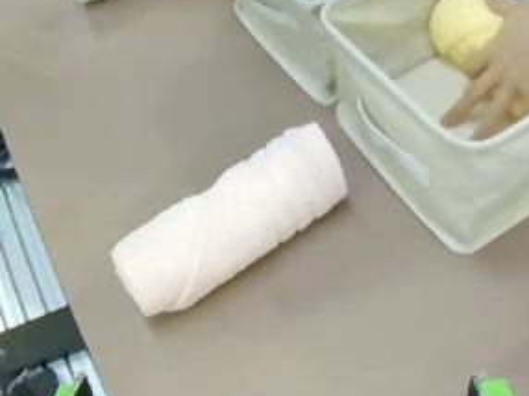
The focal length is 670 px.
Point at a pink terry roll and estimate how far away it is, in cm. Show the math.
Pixel: (182, 254)
Edge pixels: (127, 291), (334, 153)
Size in the image = √((334 − 127)² + (291 − 153)²) = 249 px
Actual size ≈ 21.4 cm
Distance from the camera = focal length × actual size / size in the image = 670 × 21.4 / 249 = 57.6 cm
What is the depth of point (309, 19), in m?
0.60
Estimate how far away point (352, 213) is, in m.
0.63
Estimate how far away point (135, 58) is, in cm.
80.7
